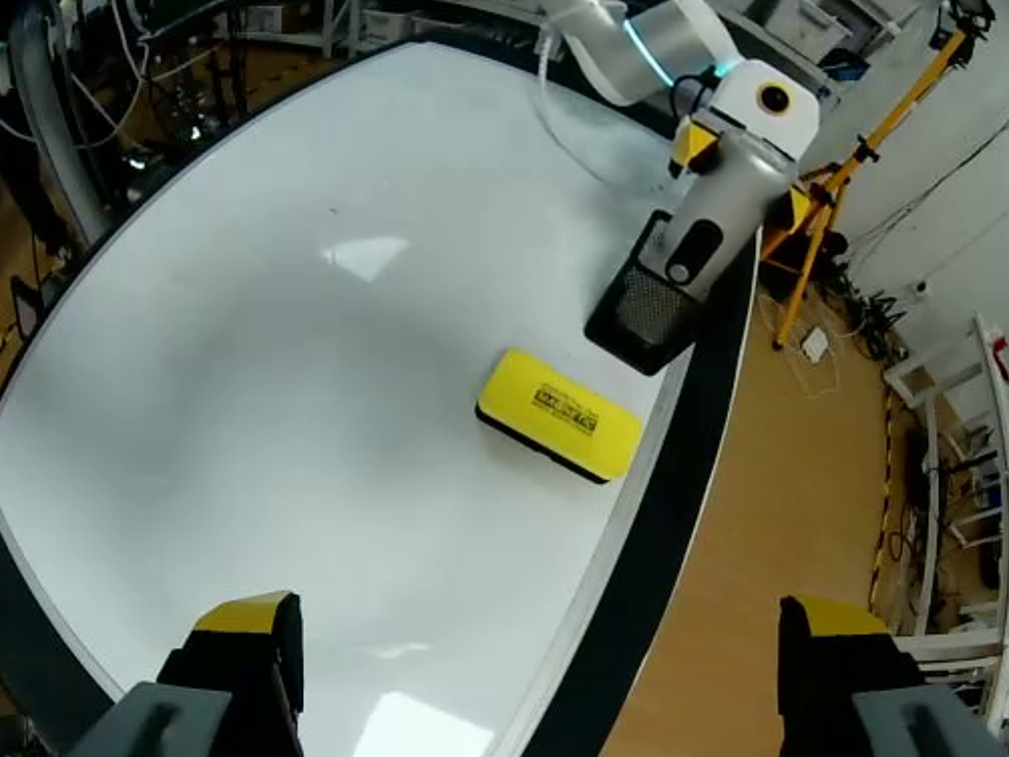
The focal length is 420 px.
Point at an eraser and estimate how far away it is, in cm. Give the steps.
Pixel: (559, 412)
Opposite edges: (487, 376), (633, 457)
Size in the image = √((633 - 487)² + (457 - 376)²) = 167 px
Physical size ≈ 11.2 cm
Distance from the camera = focal length × physical size / size in the image = 420 × 11.2 / 167 = 28.2 cm
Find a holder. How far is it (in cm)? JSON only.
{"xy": [638, 314], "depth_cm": 28.8}
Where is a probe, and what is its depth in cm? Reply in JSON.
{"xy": [696, 227], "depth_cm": 22.2}
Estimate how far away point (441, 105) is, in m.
0.42
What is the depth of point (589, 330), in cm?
33.9
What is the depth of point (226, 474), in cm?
22.6
